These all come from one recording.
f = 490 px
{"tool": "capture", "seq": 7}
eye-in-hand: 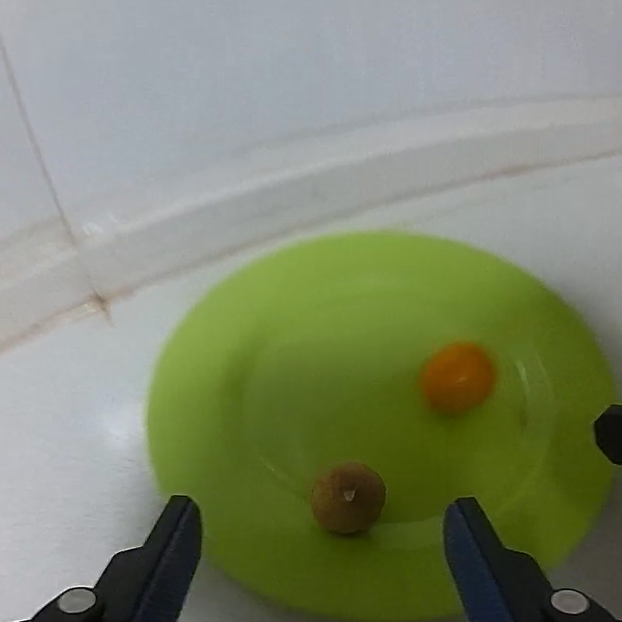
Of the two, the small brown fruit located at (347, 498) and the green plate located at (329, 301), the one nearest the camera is the small brown fruit.
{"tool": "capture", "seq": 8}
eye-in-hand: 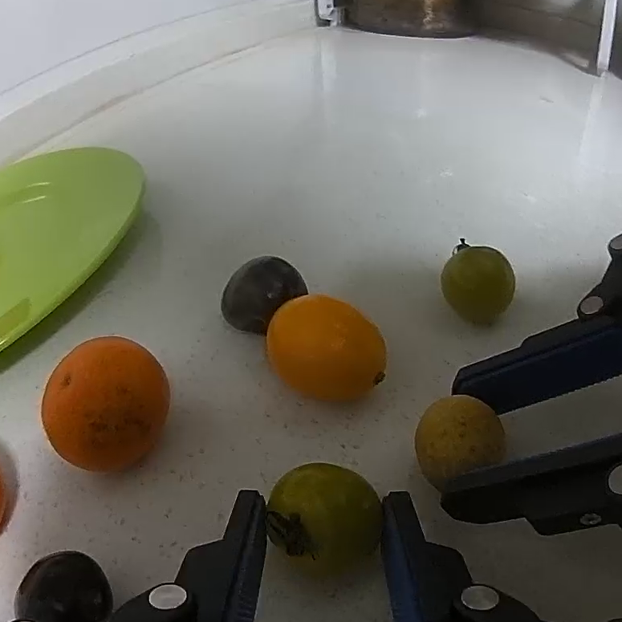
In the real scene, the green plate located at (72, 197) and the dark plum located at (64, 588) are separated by 0.228 meters, point to point.
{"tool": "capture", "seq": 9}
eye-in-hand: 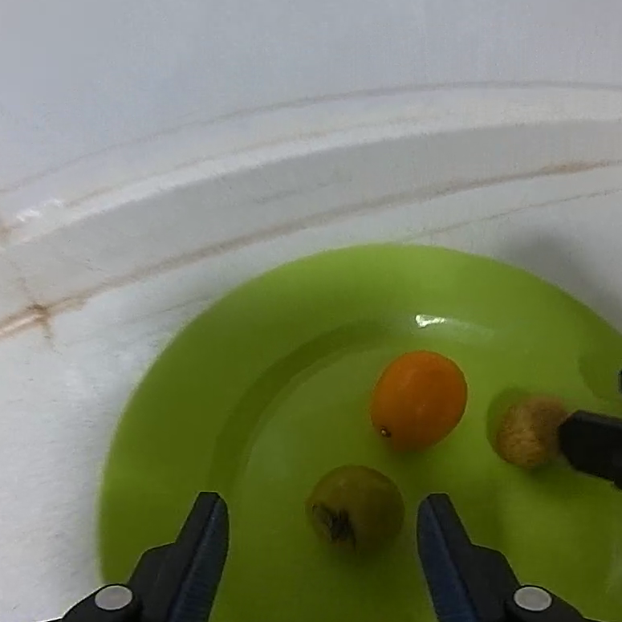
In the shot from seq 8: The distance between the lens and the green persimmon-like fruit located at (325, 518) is 0.105 meters.
